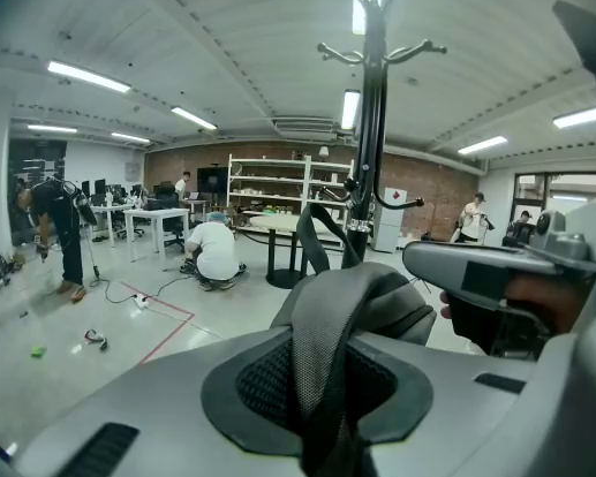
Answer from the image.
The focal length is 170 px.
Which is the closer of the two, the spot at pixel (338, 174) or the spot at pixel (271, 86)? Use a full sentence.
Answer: In this photo, of the spot at pixel (338, 174) and the spot at pixel (271, 86), the one closer to the camera is the spot at pixel (271, 86).
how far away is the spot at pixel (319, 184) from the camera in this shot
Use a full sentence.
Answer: The estimated depth of the spot at pixel (319, 184) from the camera is 3.81 meters.
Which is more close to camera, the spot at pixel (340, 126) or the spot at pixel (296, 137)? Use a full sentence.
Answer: Between the spot at pixel (340, 126) and the spot at pixel (296, 137), the lens is nearest to the spot at pixel (340, 126).
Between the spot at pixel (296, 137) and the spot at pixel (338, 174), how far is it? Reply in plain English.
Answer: Straight-line distance, the spot at pixel (338, 174) to the spot at pixel (296, 137): 1.38 meters.
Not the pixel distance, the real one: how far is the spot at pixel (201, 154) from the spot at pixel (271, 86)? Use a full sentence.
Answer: The actual distance between the spot at pixel (201, 154) and the spot at pixel (271, 86) is close to 3.00 meters.
